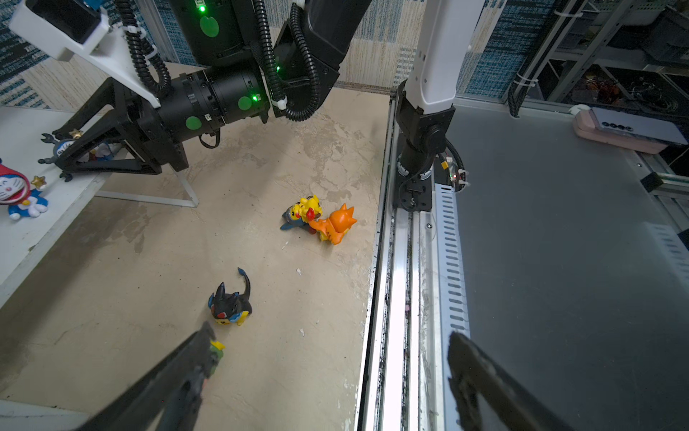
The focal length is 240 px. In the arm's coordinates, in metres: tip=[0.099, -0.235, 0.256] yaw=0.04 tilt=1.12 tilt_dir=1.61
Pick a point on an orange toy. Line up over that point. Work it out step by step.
Orange toy: at (336, 225)
Spot straight below the gripper: (328, 387)
Offset right in the image ≈ 0.012 m
Offset up in the image ≈ 0.196 m
Image right, in the arm's axes = (cos(yaw), sin(yaw)) = (cos(0.04), sin(0.04)) = (0.999, 0.040)
Image up, in the arm's axes = (-sin(yaw), cos(yaw)) = (-0.040, 0.999)
Move = offset right × image right + offset up × image up = 0.012 × (0.999, 0.040) + 0.196 × (-0.040, 0.999) = (0.004, 0.196) m
New position = tip + move = (0.099, -0.235) + (0.004, 0.196) = (0.103, -0.039) m
Length of the move = √(0.004² + 0.196²) = 0.196 m
Already lined up (within 0.02 m)? 0.196 ≥ 0.02, so no
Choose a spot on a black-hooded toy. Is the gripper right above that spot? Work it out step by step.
Black-hooded toy: at (230, 307)
Spot straight below the gripper: (328, 387)
Offset right in the image ≈ -0.116 m
Offset up in the image ≈ 0.073 m
Image right, in the arm's axes = (cos(yaw), sin(yaw)) = (cos(0.04), sin(0.04)) = (0.999, 0.040)
Image up, in the arm's axes = (-sin(yaw), cos(yaw)) = (-0.040, 0.999)
Move = offset right × image right + offset up × image up = -0.116 × (0.999, 0.040) + 0.073 × (-0.040, 0.999) = (-0.119, 0.068) m
New position = tip + move = (0.099, -0.235) + (-0.119, 0.068) = (-0.020, -0.167) m
Length of the move = √((-0.119)² + 0.068²) = 0.137 m
Lined up (within 0.02 m)? 0.137 ≥ 0.02, so no
